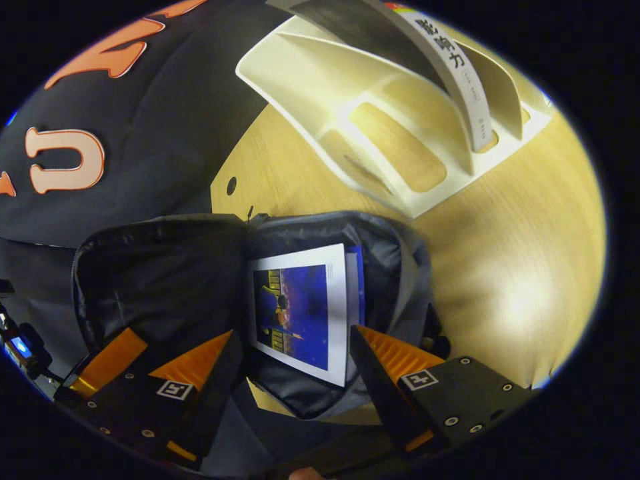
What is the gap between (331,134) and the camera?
28.5cm

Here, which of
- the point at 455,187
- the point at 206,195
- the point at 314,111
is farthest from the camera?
the point at 206,195

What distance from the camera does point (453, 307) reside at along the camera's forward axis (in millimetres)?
170

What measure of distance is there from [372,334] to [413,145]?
0.222 m

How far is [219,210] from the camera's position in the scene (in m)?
0.574

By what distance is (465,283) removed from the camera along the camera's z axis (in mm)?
167

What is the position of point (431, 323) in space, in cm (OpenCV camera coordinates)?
(11.0, 8.7, 17.0)

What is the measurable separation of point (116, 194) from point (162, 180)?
0.175 meters

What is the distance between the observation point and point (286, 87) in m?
0.210

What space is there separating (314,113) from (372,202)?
169mm

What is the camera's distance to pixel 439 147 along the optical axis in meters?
0.188

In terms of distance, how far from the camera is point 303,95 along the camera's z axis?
232 mm

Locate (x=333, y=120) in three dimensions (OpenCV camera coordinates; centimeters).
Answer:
(2.8, -20.8, 28.2)

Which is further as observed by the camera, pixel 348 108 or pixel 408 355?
pixel 348 108

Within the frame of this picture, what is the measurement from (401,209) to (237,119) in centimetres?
52.5

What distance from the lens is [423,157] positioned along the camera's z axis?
0.202 metres

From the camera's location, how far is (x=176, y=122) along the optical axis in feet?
1.192

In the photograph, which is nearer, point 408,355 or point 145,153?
point 408,355

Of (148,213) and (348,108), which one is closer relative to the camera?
(348,108)

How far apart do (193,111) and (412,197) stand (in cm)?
52.3

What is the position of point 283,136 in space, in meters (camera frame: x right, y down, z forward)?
(-0.068, -0.246, 0.394)

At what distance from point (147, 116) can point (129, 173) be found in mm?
219

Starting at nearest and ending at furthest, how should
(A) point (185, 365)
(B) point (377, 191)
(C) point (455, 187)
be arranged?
1. (A) point (185, 365)
2. (B) point (377, 191)
3. (C) point (455, 187)
